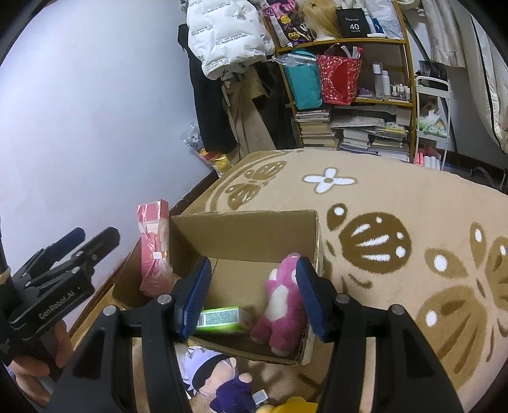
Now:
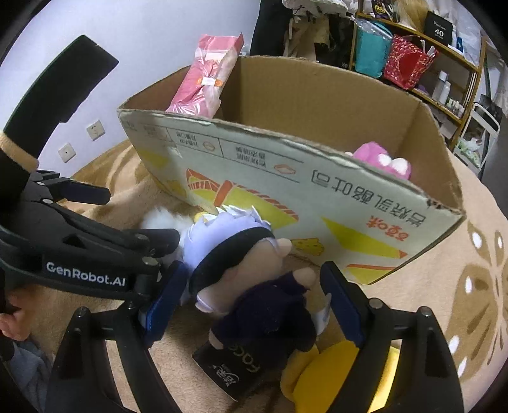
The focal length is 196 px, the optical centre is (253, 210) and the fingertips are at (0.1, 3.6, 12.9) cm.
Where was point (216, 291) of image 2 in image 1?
[205, 388]
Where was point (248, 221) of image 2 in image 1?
[210, 353]
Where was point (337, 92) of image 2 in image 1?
[245, 229]
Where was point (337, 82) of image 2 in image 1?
[242, 222]
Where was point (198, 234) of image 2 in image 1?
[188, 362]
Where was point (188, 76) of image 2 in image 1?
[143, 250]
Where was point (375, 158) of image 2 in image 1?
[289, 275]
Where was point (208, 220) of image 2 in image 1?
[190, 353]
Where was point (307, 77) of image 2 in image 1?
[220, 224]
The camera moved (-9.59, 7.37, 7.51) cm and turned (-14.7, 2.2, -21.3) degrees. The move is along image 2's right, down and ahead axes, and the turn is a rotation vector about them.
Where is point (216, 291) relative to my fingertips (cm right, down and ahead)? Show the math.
In image 1: (205, 388)
Lens distortion: too large to triangulate
Estimated depth ≈ 10.3 cm
Right of the camera ≈ -2.1 cm
Down from the camera ≈ 4.5 cm
From the fingertips = (right, down, depth) - fingertips = (-2.1, 4.5, 10.3) - (0.1, 3.6, 12.9) = (-2.2, 0.9, -2.6) cm
Between the fingers? maybe
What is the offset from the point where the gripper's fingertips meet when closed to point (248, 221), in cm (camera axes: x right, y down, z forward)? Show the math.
In image 1: (210, 353)
Lens distortion: too large to triangulate
Estimated depth ≈ 12.1 cm
Right of the camera = (x - centre x) * depth / focal length = (248 - 253) * 12.1 / 196 = -0.3 cm
Down from the camera = (y - centre y) * depth / focal length = (221 - 210) * 12.1 / 196 = 0.7 cm
From the fingertips = (right, down, depth) - fingertips = (-0.3, 0.7, 12.1) - (0.1, 3.6, 12.9) = (-0.4, -2.9, -0.8) cm
Between the fingers? no
